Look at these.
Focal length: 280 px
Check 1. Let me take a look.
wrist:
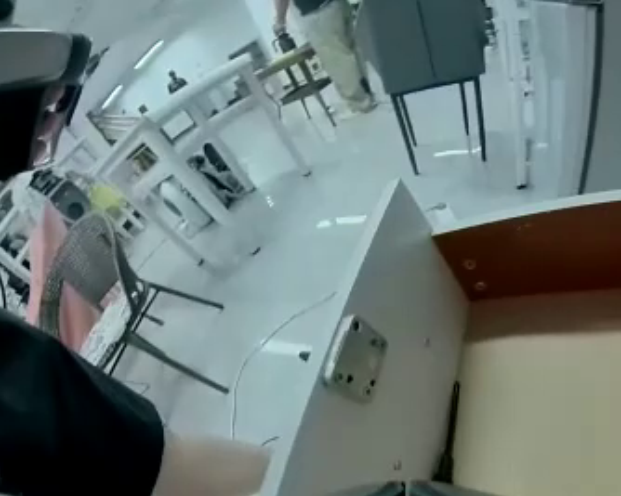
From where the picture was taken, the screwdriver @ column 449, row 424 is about 7.2 inches away.
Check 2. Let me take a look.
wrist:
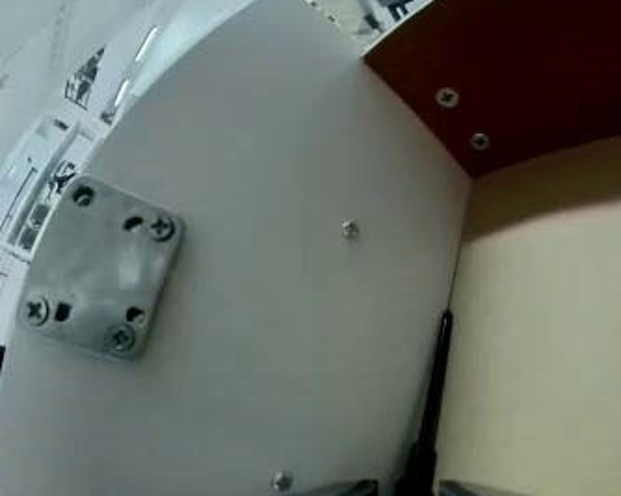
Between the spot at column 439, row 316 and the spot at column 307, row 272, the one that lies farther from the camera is the spot at column 439, row 316.
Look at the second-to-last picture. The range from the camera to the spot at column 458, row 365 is 8.6 inches.
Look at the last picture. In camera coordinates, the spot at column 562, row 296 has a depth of 3.3 inches.
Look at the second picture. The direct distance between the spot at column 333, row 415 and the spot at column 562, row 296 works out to 4.1 inches.
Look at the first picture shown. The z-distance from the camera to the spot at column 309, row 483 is 4.1 inches.
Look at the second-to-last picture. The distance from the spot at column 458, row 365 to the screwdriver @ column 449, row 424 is 2.4 inches.
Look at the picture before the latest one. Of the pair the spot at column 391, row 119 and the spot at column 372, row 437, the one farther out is the spot at column 391, row 119.
